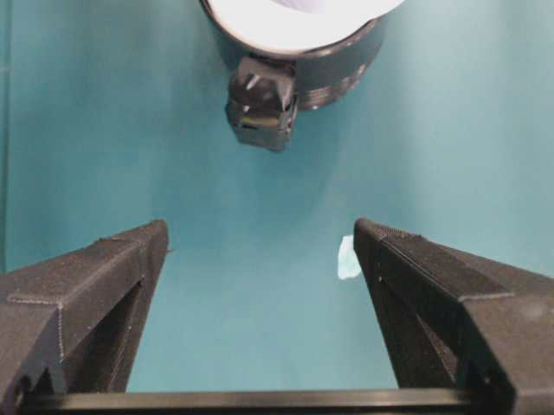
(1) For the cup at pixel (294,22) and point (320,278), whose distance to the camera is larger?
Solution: Point (320,278).
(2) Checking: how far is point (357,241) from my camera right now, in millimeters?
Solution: Approximately 162 mm.
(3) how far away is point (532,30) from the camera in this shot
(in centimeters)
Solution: Approximately 23.4 cm.
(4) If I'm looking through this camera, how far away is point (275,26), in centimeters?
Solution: Approximately 17.5 cm.
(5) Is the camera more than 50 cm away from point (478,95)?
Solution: No.
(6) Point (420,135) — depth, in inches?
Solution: Approximately 9.1 in.
